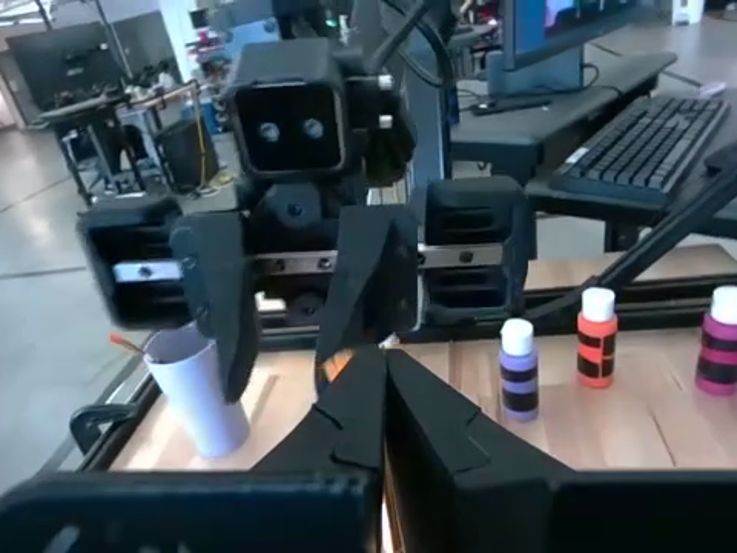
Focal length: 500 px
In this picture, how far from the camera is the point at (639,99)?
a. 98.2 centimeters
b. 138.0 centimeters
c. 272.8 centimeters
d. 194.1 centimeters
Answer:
a
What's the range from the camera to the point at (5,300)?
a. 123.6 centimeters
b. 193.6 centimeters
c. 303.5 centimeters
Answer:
c
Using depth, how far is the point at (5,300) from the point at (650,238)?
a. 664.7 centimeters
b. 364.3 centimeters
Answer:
b
